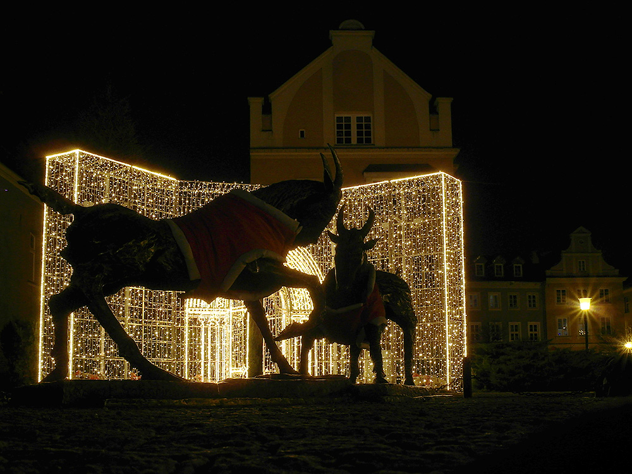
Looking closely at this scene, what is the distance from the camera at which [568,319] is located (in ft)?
170

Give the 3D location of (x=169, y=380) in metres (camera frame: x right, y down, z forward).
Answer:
(-1.17, 1.14, 6.33)

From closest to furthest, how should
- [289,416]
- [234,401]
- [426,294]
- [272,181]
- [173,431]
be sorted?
1. [173,431]
2. [289,416]
3. [234,401]
4. [426,294]
5. [272,181]

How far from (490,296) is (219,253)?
4739 cm

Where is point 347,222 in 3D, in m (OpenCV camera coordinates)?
(0.54, -0.26, 13.85)

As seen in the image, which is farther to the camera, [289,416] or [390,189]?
[390,189]

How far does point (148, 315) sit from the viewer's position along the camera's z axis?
1270cm

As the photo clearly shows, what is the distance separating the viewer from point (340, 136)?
30.5m

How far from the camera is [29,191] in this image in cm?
651

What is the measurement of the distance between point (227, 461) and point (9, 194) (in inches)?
714

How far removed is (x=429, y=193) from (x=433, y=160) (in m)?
17.1

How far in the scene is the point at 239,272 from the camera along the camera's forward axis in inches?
255

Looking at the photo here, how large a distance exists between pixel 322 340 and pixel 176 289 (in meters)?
7.42

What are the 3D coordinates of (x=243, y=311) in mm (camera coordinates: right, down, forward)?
(-1212, 1254, 13320)

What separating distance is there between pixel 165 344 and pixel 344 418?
9010mm

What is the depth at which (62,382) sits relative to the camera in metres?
5.98

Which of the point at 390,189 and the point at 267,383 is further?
the point at 390,189

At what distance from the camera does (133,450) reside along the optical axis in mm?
3271

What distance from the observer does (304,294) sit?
12.9 metres

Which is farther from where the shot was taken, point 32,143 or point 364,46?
point 364,46

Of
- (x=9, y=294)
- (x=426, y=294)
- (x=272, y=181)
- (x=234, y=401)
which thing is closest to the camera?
(x=234, y=401)

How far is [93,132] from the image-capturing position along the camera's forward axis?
25375 millimetres

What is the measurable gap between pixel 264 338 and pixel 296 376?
1.49 feet
